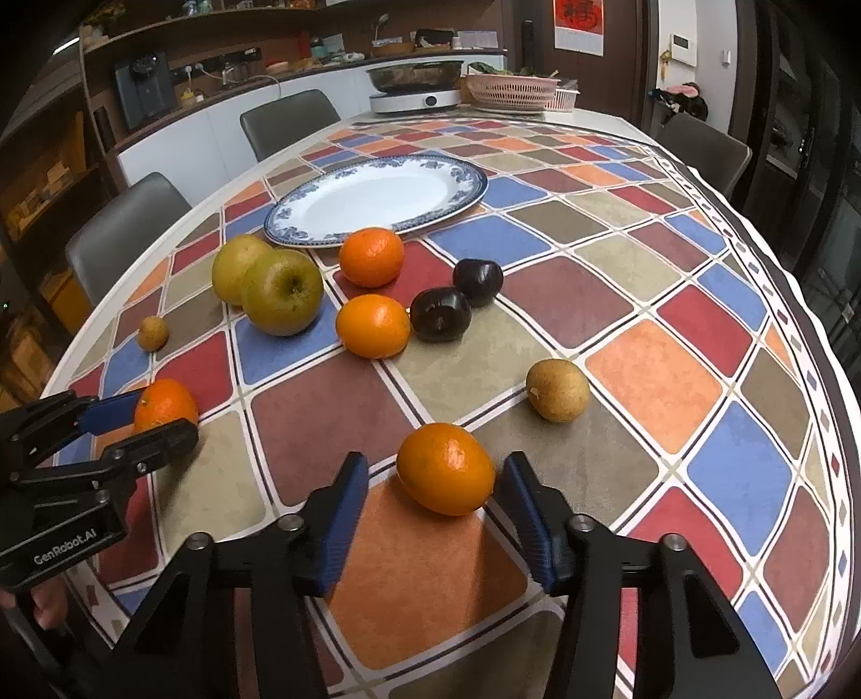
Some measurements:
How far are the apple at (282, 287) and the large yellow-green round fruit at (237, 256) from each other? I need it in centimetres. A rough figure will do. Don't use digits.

six centimetres

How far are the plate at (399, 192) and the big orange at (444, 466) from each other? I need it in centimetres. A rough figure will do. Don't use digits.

twenty-eight centimetres

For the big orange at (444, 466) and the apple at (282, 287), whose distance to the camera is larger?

the apple

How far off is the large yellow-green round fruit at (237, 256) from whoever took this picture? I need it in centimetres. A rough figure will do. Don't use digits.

eighteen centimetres

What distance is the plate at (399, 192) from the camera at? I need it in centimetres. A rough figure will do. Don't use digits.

twenty-nine centimetres

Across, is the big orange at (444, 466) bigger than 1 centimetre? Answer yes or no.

yes

